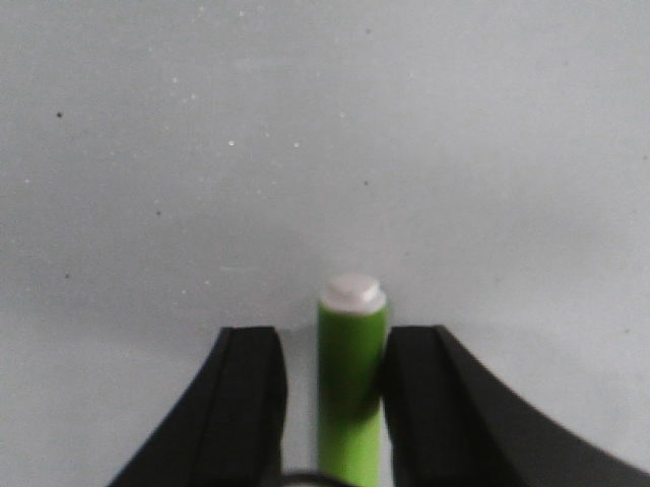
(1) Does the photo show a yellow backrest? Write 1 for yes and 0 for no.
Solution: 0
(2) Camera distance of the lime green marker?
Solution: 4.6 inches
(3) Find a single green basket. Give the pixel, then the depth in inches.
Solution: not in view
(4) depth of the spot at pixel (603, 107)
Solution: 4.5 inches
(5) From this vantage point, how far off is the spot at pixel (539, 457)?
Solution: 2.7 inches
